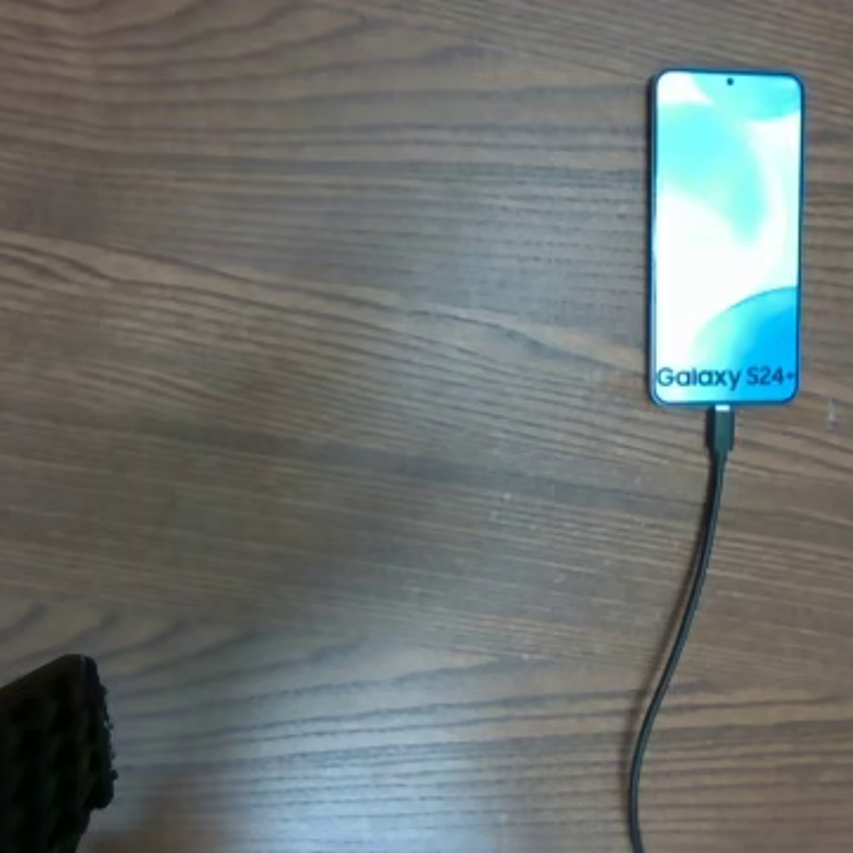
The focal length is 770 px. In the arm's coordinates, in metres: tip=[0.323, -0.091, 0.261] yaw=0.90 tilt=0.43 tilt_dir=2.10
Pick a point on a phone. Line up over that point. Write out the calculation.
Phone: pixel (728, 114)
Going straight down, the gripper lands at: (385, 465)
Error right in the image ~ 0.159 m
Error up in the image ~ 0.165 m
Image right, in the arm's axes = (cos(yaw), sin(yaw)) = (cos(0.90), sin(0.90)) = (0.622, 0.783)
Image up, in the arm's axes = (-sin(yaw), cos(yaw)) = (-0.783, 0.622)
Move = error right * image right + error up * image up = 0.159 * (0.622, 0.783) + 0.165 * (-0.783, 0.622) = (-0.030, 0.227) m
New position = tip + move = (0.323, -0.091) + (-0.030, 0.227) = (0.293, 0.136) m
Distance to move = sqrt((-0.030)**2 + 0.227**2) = 0.229 m
Already lined up (within 0.02 m)? 0.229 >= 0.02, so no
